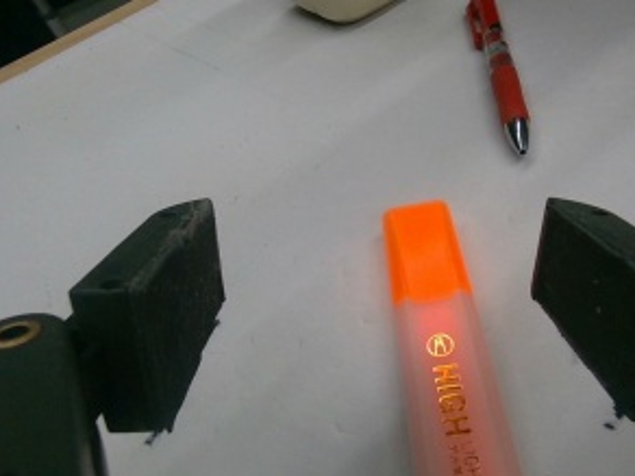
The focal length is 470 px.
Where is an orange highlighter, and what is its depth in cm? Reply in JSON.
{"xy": [464, 457], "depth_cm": 10.8}
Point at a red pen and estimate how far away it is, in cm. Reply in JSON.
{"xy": [483, 22], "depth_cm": 24.0}
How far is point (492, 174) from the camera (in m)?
0.183
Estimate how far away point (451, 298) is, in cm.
13.6
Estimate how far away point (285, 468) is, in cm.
12.8
